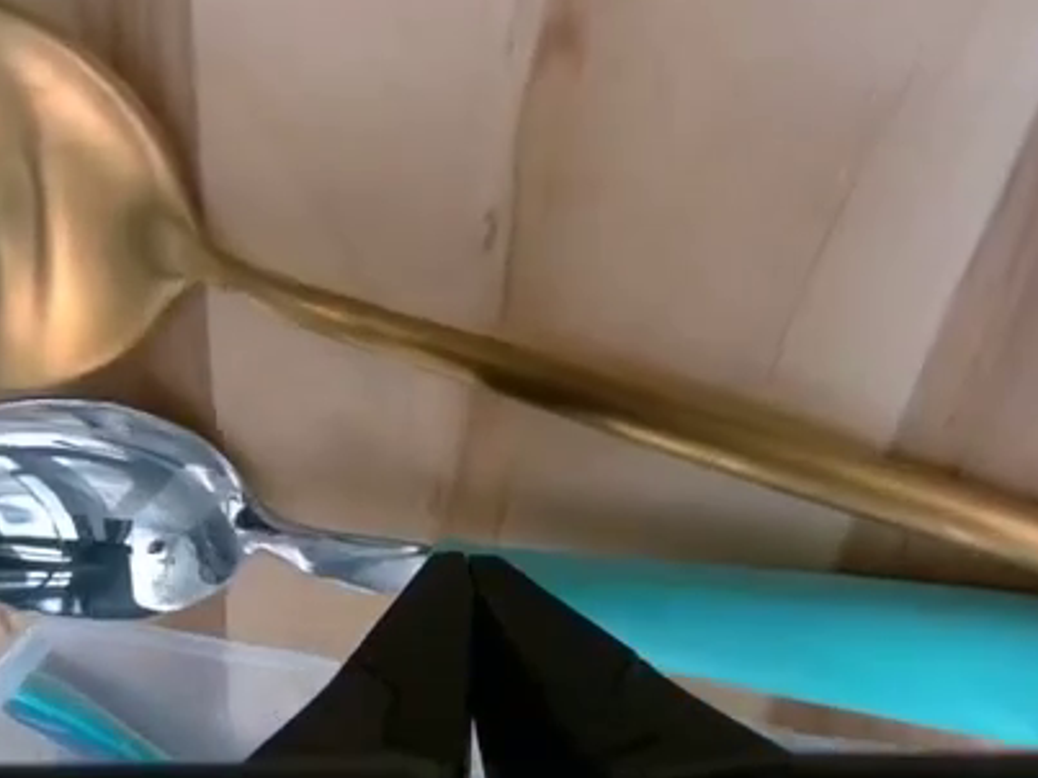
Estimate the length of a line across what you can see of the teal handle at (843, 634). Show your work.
Physical span ≈ 1.7 cm
Opposite edges: (833, 705), (852, 577)
Span in the image = √((852 - 833)² + (705 - 577)²) = 129 px
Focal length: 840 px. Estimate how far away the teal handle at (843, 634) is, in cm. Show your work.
Depth = focal length · physical span / span in the image = 840 · 1.7 / 129 = 11.1 cm
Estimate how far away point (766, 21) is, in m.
0.081
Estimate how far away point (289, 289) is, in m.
0.105
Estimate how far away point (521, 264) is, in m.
0.098
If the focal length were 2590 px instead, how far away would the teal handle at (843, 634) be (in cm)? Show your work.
Depth = focal length · physical span / span in the image = 2590 · 1.7 / 129 = 34.1 cm
